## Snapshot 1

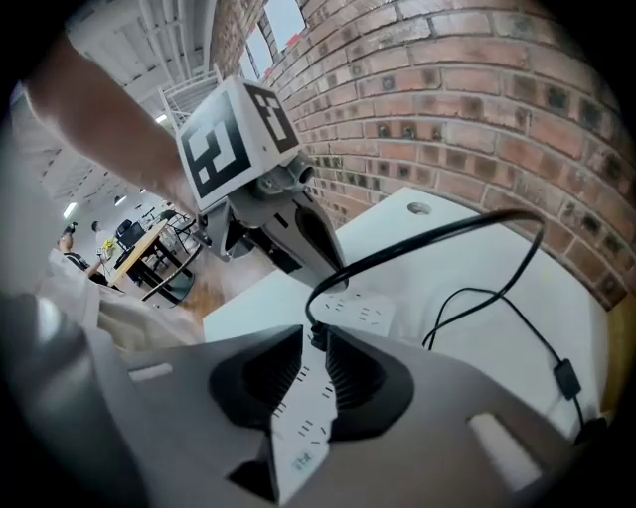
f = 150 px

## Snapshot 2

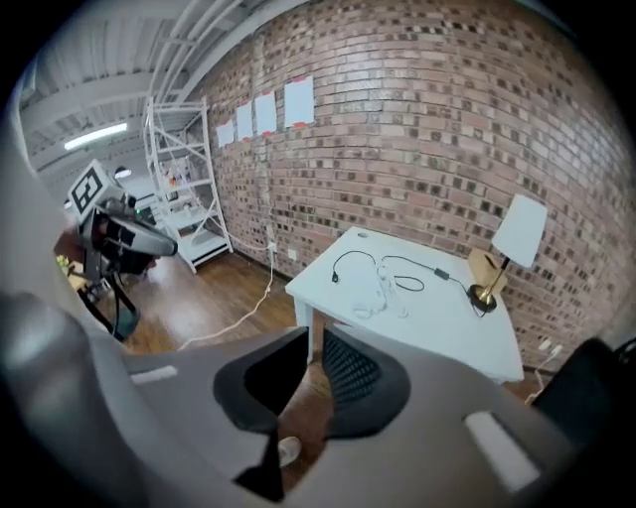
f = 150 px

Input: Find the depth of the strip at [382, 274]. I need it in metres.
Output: Close to 0.469 metres.
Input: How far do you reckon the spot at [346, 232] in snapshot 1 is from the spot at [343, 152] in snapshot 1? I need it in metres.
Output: It comes to 0.397 metres.
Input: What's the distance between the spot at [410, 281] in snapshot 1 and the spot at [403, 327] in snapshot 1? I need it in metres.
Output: Approximately 0.070 metres.
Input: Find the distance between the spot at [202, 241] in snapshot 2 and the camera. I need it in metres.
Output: It's roughly 1.869 metres from the lens.
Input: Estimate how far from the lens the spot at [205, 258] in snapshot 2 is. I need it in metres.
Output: 1.666 metres.
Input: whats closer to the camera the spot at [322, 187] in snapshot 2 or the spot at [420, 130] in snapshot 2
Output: The spot at [420, 130] in snapshot 2 is in front.
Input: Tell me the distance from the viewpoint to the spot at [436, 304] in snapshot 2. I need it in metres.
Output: It's roughly 0.389 metres from the lens.
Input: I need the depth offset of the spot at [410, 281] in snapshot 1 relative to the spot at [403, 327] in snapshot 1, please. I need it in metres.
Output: 0.040 metres farther.
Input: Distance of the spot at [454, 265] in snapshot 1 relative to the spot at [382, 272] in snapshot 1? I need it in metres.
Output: 0.122 metres
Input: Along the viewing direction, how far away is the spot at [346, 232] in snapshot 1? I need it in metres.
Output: I'd estimate 0.309 metres.
